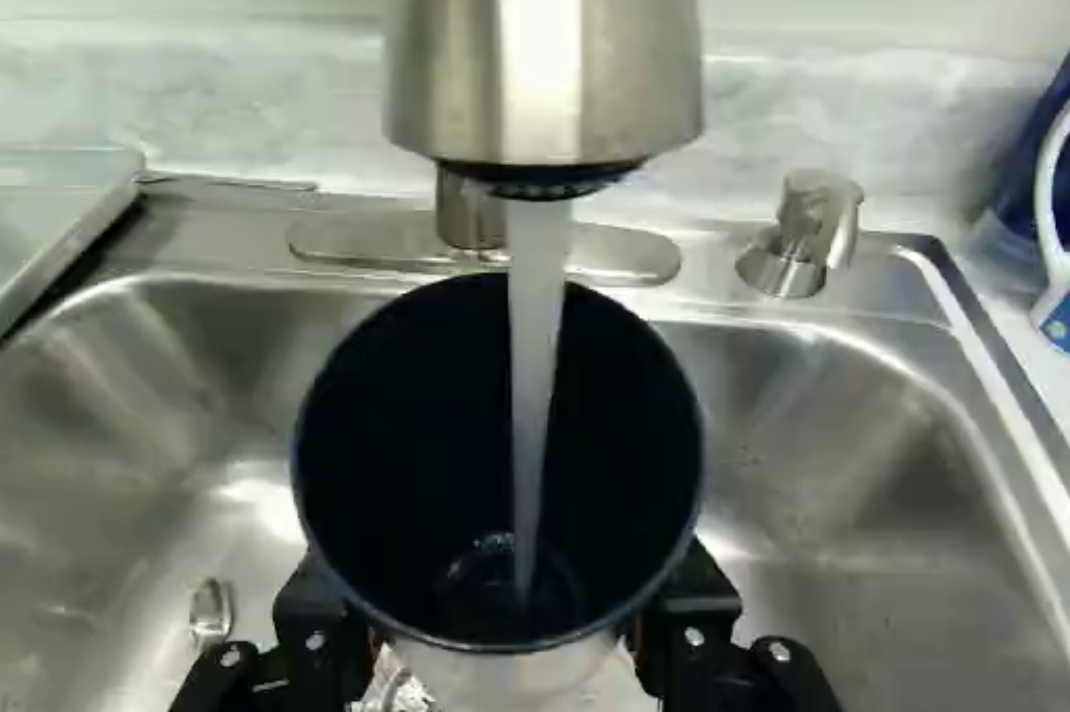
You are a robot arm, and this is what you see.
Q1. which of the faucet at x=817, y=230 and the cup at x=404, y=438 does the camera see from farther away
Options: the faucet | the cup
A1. the faucet

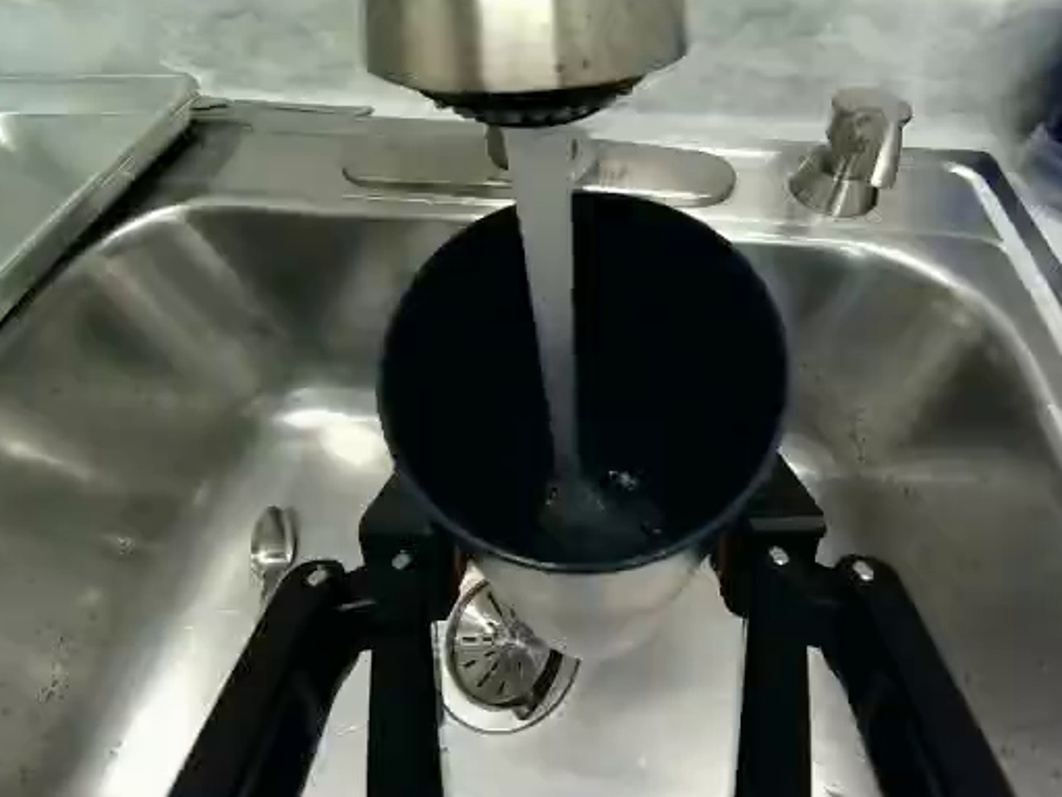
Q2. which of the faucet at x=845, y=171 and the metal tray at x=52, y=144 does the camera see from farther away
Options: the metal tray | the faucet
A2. the metal tray

